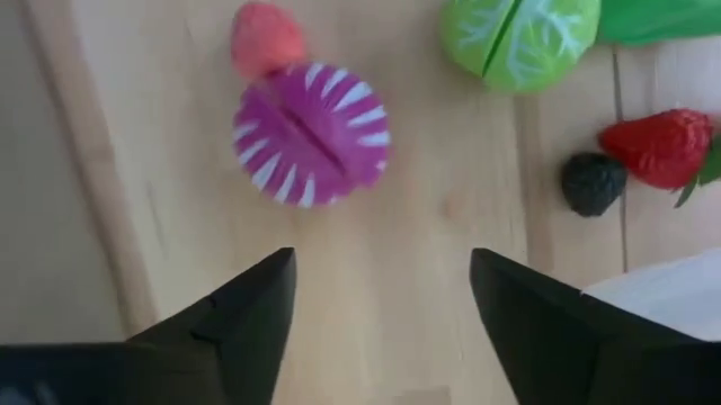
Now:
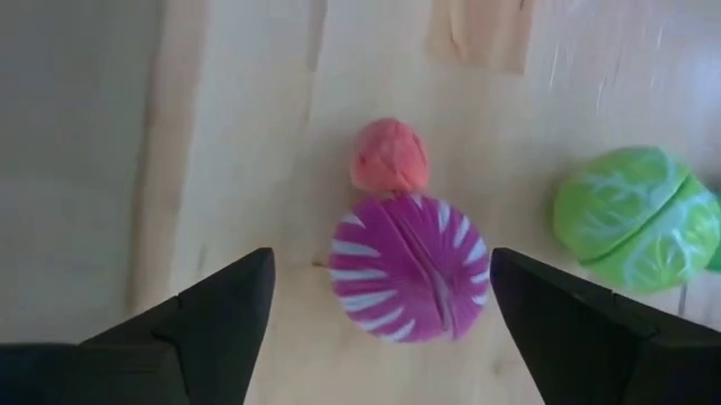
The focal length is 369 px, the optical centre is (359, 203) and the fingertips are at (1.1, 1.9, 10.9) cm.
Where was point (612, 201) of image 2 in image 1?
[474, 1]
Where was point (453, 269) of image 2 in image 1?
[325, 118]
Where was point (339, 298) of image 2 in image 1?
[252, 178]
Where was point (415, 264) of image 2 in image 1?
[284, 124]
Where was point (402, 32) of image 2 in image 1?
out of view
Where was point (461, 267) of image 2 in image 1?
[332, 114]
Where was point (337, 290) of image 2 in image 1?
[248, 172]
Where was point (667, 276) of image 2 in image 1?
[550, 58]
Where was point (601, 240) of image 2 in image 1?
[480, 44]
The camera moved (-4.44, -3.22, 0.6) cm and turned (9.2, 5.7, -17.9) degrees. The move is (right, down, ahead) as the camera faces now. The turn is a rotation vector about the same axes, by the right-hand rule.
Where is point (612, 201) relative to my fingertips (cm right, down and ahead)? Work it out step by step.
In image 1: (474, 1)
Lens distortion: small
Corrected for the turn = (474, 1) rotated by (-9.2, -5.7, 17.9) degrees = (472, 111)
Shift in x = 472 - 612 = -140 px
Pixels from centre = 472 - 359 = 113 px
Depth = (focal length * move right - pixels from centre * move ahead) / shift = (369 * (-4.44) - 113 * 0.6) / (-140) = (-1638.36 - 67.8) / (-140) = -1706.16 / (-140) = 12.2 cm
Right of the camera = (x - centre x) * depth / focal length = (612 - 359) * 12.2 / 369 = 8.4 cm
Down from the camera = (y - centre y) * depth / focal length = (201 - 203) * 12.2 / 369 = -0.1 cm
From the fingertips = (right, down, depth) - fingertips = (8.4, -0.1, 12.2) - (1.1, 1.9, 10.9) = (7.3, -2.0, 1.3) cm
Between the fingers? no
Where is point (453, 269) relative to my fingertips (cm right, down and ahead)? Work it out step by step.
In image 1: (325, 118)
Lens distortion: small
Corrected for the turn = (325, 118) rotated by (-9.2, -5.7, 17.9) degrees = (308, 165)
Shift in x = 308 - 453 = -145 px
Pixels from centre = 308 - 359 = -51 px
Depth = (focal length * move right - pixels from centre * move ahead) / shift = (369 * (-4.44) - (-51) * 0.6) / (-145) = (-1638.36 - (-30.6)) / (-145) = -1607.76 / (-145) = 11.1 cm
Right of the camera = (x - centre x) * depth / focal length = (453 - 359) * 11.1 / 369 = 2.8 cm
Down from the camera = (y - centre y) * depth / focal length = (269 - 203) * 11.1 / 369 = 2.0 cm
From the fingertips = (right, down, depth) - fingertips = (2.8, 2.0, 11.1) - (1.1, 1.9, 10.9) = (1.7, 0.1, 0.2) cm
Between the fingers? yes
